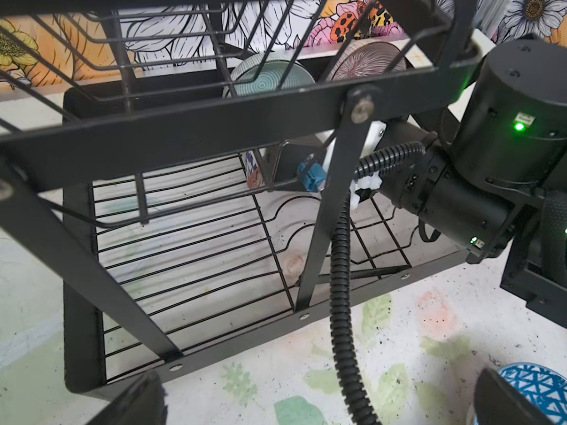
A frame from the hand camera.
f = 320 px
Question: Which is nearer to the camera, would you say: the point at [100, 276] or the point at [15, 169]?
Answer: The point at [15, 169].

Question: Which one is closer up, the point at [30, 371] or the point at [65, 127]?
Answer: The point at [65, 127].

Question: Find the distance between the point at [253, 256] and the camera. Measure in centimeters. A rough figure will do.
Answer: Approx. 33 centimetres.

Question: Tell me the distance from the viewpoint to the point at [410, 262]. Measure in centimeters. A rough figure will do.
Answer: Approx. 34 centimetres.

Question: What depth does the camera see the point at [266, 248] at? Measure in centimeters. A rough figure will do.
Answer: Approx. 34 centimetres.

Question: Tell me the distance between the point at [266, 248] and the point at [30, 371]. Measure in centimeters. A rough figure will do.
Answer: Approx. 21 centimetres.

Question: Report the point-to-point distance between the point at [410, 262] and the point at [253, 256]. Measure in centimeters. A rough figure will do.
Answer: Approx. 17 centimetres.

